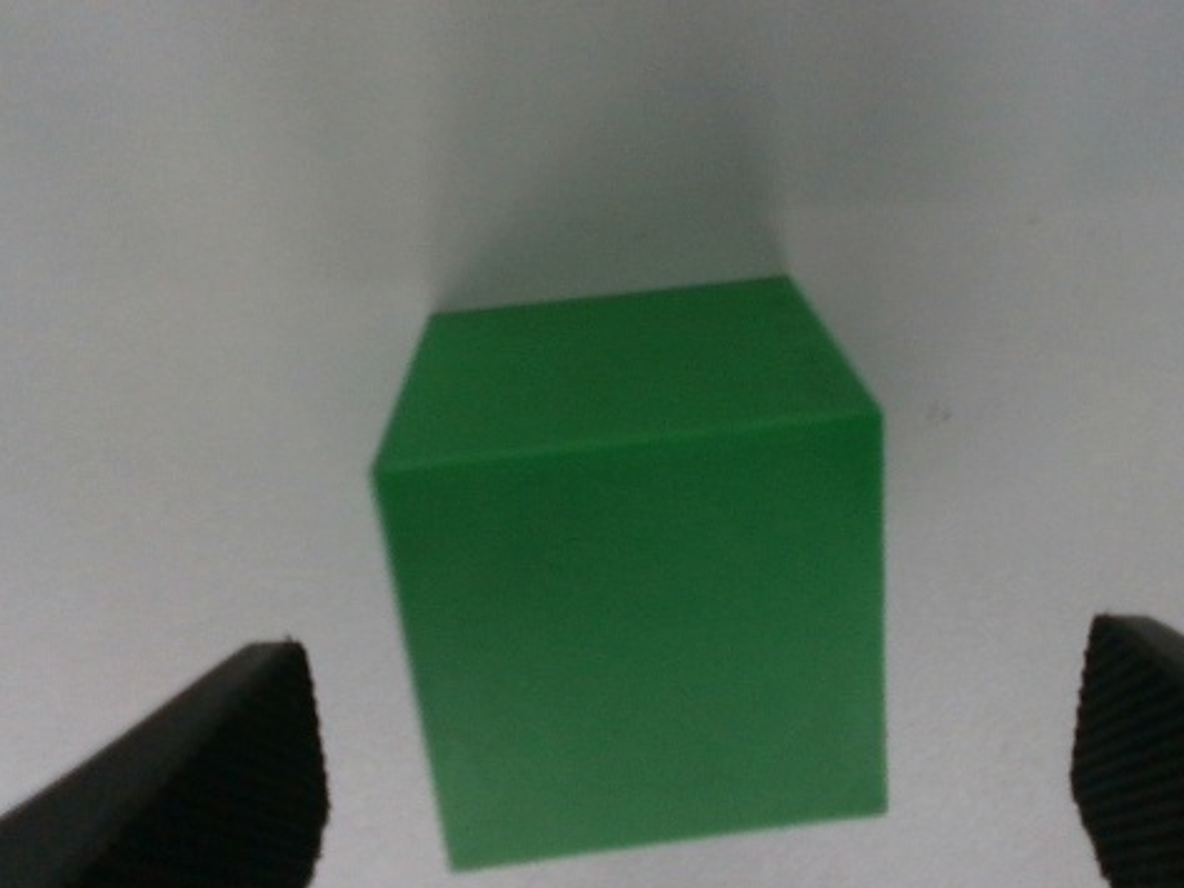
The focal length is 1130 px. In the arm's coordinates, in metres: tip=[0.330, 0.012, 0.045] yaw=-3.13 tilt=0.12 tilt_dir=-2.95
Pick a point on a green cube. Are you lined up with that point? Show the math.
Green cube: at (639, 574)
Going straight down, the gripper lands at: (714, 761)
Gap right in the image ≈ -0.008 m
Gap up in the image ≈ 0.025 m
Image right, in the arm's axes = (cos(yaw), sin(yaw)) = (cos(-3.13), sin(-3.13)) = (-1.000, -0.012)
Image up, in the arm's axes = (-sin(yaw), cos(yaw)) = (0.012, -1.000)
Move = gap right × image right + gap up × image up = -0.008 × (-1.000, -0.012) + 0.025 × (0.012, -1.000) = (0.008, -0.025) m
Target = tip + move = (0.330, 0.012) + (0.008, -0.025) = (0.338, -0.013) m
Distance to move = √(0.008² + (-0.025)²) = 0.026 m
Lined up (within 0.02 m)? 0.026 ≥ 0.02, so no
